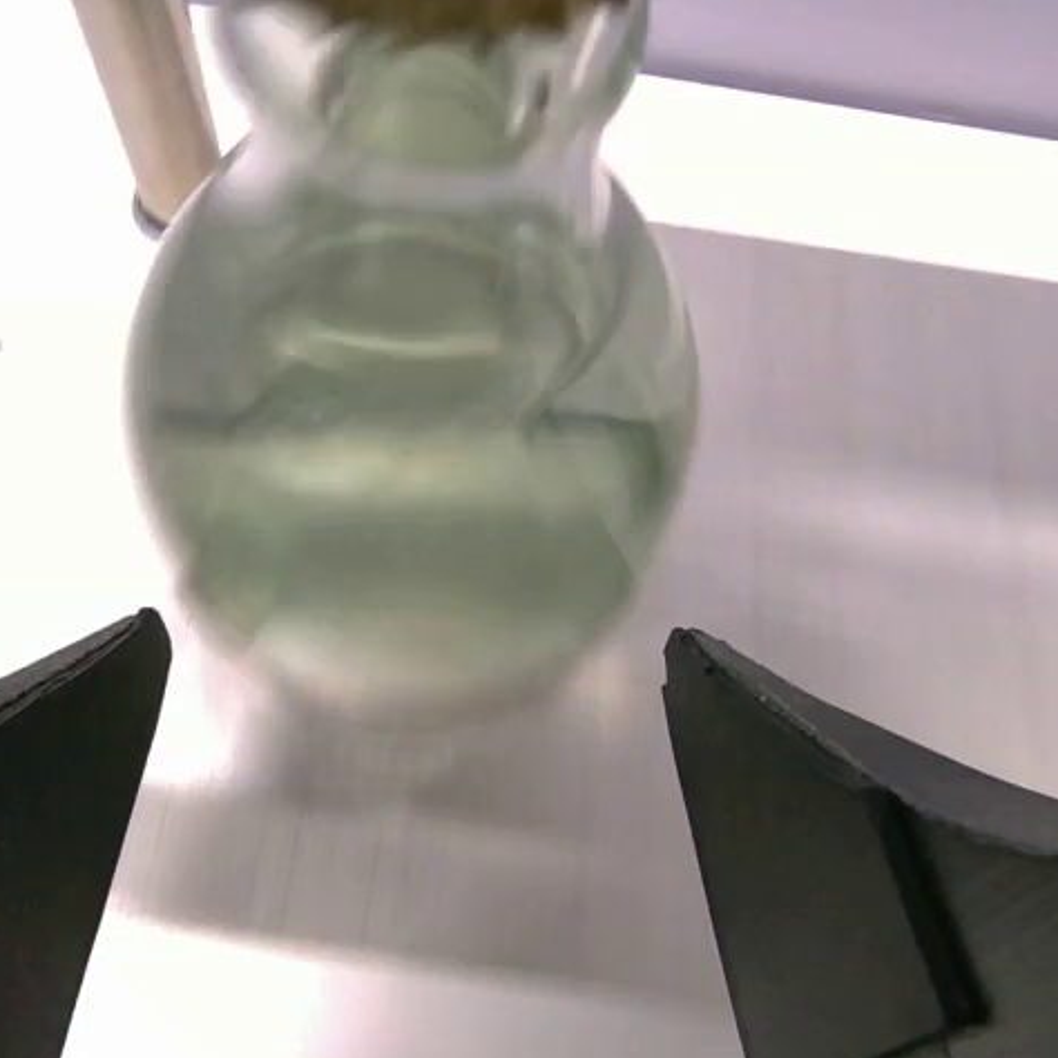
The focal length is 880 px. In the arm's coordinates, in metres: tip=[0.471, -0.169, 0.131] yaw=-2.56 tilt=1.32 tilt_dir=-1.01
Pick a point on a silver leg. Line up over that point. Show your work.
Silver leg: pixel (141, 36)
Going straight down, the gripper lands at: (401, 708)
Gap right in the picture ≈ -0.063 m
Gap up in the picture ≈ 0.130 m
Picture right, in the arm's axes = (cos(yaw), sin(yaw)) = (cos(-2.56), sin(-2.56)) = (-0.836, -0.549)
Picture up, in the arm's axes = (-sin(yaw), cos(yaw)) = (0.549, -0.836)
Move = gap right × picture right + gap up × picture up = -0.063 × (-0.836, -0.549) + 0.130 × (0.549, -0.836) = (0.124, -0.074) m
Target = tip + move = (0.471, -0.169) + (0.124, -0.074) = (0.595, -0.243) m
Length of the move = √(0.124² + (-0.074)²) = 0.144 m
Lined up before moving (within 0.02 m)? 0.144 ≥ 0.02, so no
